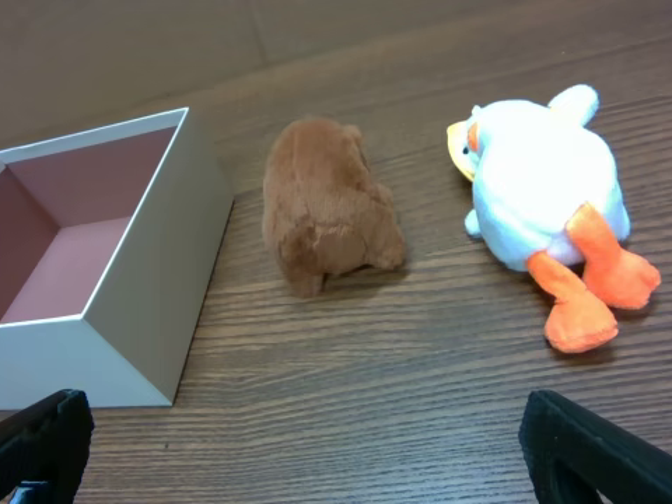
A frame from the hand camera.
| width (the brown plush seen at <329, 207>) | 7.3 centimetres |
